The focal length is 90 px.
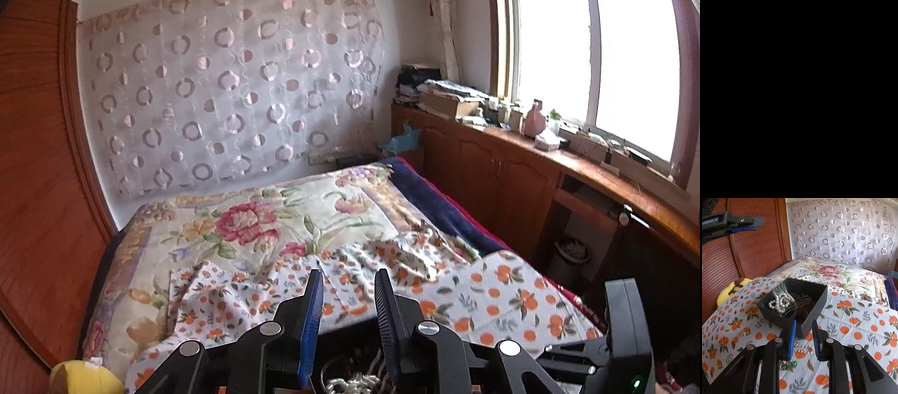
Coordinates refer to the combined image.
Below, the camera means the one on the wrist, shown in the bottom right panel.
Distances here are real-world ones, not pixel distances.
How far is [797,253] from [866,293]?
6.428 feet

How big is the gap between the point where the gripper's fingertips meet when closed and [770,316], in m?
0.095

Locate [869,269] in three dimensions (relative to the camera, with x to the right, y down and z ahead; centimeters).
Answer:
(144.3, -56.8, 148.7)

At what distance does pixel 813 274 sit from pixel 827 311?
2.680ft

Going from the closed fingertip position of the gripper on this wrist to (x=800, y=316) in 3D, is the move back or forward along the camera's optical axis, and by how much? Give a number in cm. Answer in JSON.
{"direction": "forward", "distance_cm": 7.6}

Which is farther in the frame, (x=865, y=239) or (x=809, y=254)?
(x=809, y=254)

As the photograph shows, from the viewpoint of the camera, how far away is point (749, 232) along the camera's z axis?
70.6 centimetres

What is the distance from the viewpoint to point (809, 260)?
1.285 m

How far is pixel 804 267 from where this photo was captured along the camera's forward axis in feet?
3.712

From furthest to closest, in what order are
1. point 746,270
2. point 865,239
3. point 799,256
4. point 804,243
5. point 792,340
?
point 799,256
point 804,243
point 865,239
point 746,270
point 792,340

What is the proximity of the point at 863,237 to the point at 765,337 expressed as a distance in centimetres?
203.4

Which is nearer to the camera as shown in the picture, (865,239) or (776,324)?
(776,324)

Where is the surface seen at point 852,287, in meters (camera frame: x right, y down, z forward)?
(0.466, -0.079, 0.730)

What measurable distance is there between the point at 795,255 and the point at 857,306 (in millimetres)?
2292

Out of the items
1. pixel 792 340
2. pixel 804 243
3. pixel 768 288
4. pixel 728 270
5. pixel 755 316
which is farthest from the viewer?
pixel 804 243

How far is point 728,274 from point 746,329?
797 millimetres

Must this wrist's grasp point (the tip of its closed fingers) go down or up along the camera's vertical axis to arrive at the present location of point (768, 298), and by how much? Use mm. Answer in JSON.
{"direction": "up", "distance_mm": 34}

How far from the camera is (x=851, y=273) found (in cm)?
92.9

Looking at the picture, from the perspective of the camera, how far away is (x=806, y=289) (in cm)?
25.3

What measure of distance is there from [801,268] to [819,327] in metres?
0.996

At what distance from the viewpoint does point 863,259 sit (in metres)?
1.459

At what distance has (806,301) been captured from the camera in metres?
0.214

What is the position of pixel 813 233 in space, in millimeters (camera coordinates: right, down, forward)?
(269, -1359, 1681)

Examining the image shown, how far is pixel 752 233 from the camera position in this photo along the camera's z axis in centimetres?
74.4

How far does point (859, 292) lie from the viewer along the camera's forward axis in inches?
26.19

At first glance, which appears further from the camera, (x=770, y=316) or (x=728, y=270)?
(x=728, y=270)

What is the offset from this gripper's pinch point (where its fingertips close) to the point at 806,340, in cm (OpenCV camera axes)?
(0.5, 4.9, 4.9)
